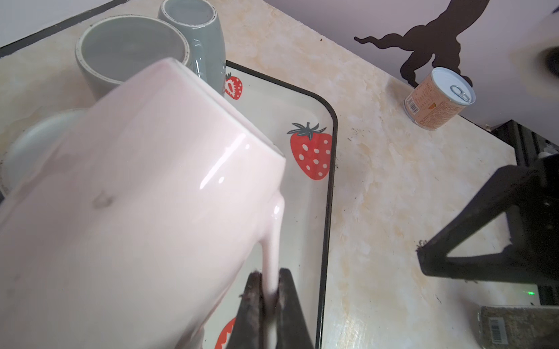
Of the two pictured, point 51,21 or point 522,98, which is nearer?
point 51,21

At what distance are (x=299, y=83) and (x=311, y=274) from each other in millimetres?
265

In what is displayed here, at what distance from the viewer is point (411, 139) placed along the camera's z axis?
375 mm

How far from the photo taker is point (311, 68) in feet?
1.272

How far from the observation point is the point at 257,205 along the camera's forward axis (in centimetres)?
7.1

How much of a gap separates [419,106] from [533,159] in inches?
10.01

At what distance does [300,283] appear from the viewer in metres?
0.232

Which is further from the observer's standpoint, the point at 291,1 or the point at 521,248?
the point at 291,1

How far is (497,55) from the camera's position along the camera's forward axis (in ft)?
1.380

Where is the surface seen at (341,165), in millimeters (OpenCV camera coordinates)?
(84, -13, 315)

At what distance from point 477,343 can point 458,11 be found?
18.32 inches

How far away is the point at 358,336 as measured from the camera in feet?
0.752

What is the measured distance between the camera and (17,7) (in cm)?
26.2

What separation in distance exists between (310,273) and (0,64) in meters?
0.418

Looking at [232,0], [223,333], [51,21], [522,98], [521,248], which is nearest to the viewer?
[521,248]

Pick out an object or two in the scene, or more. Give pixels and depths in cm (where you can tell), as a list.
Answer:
- glossy pale pink ceramic mug (135, 210): 5.1 cm
- black mug (31, 148)

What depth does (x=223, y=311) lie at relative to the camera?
20.2 cm

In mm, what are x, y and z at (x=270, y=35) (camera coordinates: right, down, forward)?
(-17, -239, 398)
